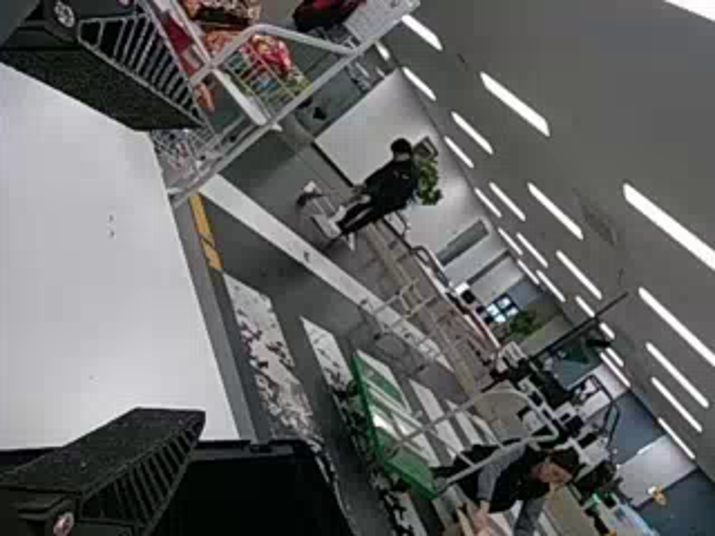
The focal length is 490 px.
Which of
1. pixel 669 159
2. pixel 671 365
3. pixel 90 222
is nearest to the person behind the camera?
pixel 90 222

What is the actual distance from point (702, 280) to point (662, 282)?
103.4 cm

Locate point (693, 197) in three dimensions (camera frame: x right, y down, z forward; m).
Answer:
(2.531, -0.531, 3.495)

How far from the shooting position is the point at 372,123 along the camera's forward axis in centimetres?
889.8

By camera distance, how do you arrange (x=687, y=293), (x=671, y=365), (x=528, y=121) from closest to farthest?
1. (x=687, y=293)
2. (x=528, y=121)
3. (x=671, y=365)

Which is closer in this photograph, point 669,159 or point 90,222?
point 90,222

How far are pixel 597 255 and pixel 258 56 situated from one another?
22.532 ft

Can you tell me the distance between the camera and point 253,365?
2.346 meters

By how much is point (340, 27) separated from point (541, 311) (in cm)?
1030.6

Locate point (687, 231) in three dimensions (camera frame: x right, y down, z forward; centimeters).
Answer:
(270.3, -30.3, 381.5)

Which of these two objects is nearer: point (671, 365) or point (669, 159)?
point (669, 159)

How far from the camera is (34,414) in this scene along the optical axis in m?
0.415

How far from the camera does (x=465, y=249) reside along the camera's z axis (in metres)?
10.005

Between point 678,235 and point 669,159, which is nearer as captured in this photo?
point 669,159

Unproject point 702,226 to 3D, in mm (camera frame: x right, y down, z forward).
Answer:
(2729, -327, 3668)

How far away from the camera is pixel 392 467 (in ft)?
8.192

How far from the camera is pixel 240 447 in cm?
35.7

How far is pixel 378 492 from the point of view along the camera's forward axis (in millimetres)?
2565

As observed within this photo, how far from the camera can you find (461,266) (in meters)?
10.084

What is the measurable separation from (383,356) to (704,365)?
4465mm

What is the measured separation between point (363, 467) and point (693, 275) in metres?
3.782

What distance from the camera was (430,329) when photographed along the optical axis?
23.023ft

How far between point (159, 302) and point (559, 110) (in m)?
4.916
